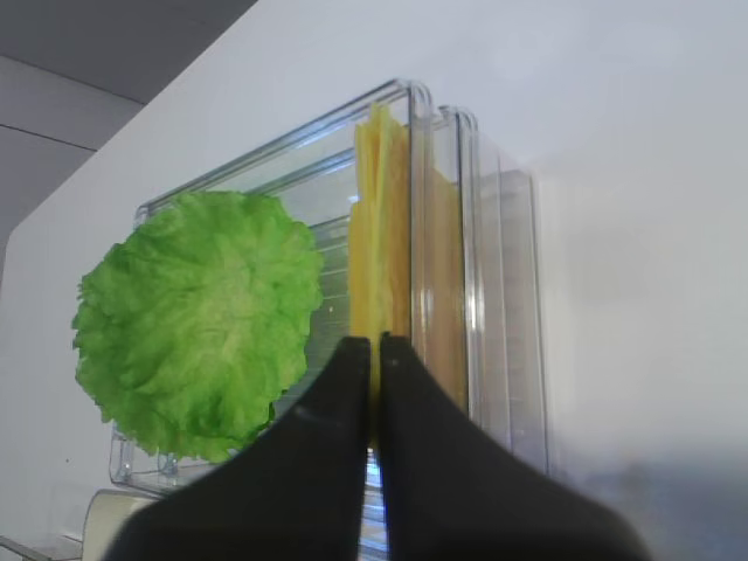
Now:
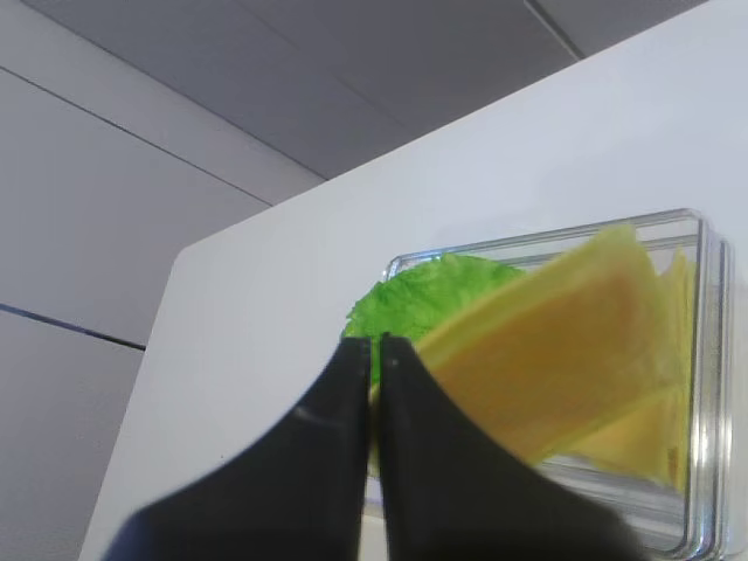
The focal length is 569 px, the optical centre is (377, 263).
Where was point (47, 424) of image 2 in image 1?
out of view
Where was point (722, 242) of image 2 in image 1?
[457, 114]
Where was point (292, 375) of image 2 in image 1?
hidden
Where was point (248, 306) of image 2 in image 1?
[73, 288]
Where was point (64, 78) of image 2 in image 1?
out of view
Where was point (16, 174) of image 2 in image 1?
out of view
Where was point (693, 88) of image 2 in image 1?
out of view
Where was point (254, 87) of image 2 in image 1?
[72, 29]
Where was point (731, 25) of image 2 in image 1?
out of view
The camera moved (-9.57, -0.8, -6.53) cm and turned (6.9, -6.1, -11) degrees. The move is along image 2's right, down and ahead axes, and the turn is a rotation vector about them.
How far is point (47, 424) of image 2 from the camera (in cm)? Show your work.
In image 1: out of view, so can't triangulate
Depth ≈ 101.6 cm
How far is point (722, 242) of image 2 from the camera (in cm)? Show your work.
In image 1: (457, 114)
Lens distortion: small
With the camera's turn undone = (457, 114) rotated by (-6.9, 6.1, 11) degrees = (538, 206)
Shift in x = 538 - 722 = -184 px
Pixels from centre = 538 - 377 = 161 px
Depth = (focal length × move right - pixels from centre × move ahead) / shift = (569 × (-9.57) - 161 × (-6.53)) / (-184) = (-5445.33 - (-1051.33)) / (-184) = -4394 / (-184) = 23.9 cm
